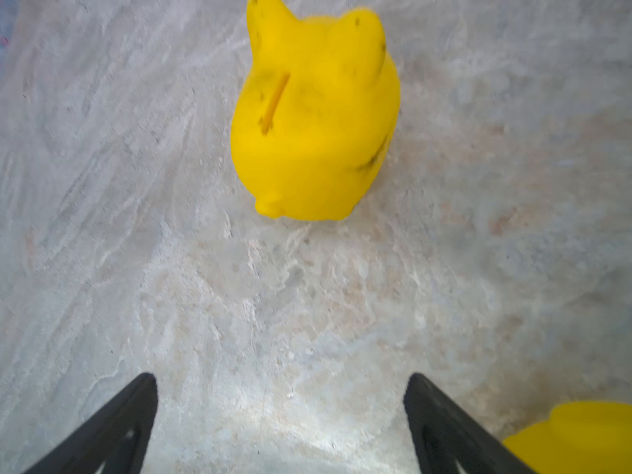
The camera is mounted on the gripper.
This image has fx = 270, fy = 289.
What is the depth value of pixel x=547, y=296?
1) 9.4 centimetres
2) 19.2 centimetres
2
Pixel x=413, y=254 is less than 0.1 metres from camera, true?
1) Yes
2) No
2
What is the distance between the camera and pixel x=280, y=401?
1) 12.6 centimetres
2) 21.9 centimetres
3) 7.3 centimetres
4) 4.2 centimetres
2
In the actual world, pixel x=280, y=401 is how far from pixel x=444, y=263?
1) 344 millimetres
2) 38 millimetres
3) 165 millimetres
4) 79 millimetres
3
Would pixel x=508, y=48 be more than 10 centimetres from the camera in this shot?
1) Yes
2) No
1
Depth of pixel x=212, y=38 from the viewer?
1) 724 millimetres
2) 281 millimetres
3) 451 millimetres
2
